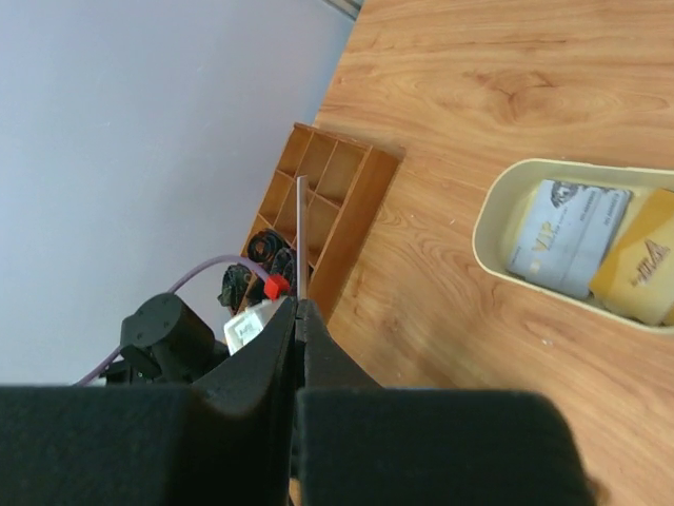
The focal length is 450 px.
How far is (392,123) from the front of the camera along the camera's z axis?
2.064 feet

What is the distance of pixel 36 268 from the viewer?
732 mm

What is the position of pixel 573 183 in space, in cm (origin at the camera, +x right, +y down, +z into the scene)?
(19.6, -5.7, 38.1)

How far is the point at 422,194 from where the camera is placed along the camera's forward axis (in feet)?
1.781

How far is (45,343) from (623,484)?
33.48 inches

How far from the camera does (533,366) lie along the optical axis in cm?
37.9

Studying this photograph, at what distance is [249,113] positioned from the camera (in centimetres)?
80.5

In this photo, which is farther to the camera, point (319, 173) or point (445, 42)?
point (319, 173)

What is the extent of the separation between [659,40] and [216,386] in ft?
1.456

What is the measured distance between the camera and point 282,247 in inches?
26.36

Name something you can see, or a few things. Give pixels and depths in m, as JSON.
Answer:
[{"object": "yellow card", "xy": [661, 258], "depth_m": 0.315}, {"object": "oval beige tray", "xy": [613, 173], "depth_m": 0.340}, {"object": "grey card", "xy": [567, 233], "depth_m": 0.374}]

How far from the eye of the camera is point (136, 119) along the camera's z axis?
72.7cm

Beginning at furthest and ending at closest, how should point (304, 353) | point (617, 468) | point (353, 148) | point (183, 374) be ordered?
point (353, 148) > point (183, 374) > point (617, 468) > point (304, 353)

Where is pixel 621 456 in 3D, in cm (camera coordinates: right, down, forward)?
(19.3, 13.8, 31.3)

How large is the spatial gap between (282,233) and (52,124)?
0.393 meters

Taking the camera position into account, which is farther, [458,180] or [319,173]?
[319,173]

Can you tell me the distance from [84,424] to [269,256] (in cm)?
65.2

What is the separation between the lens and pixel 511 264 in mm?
408
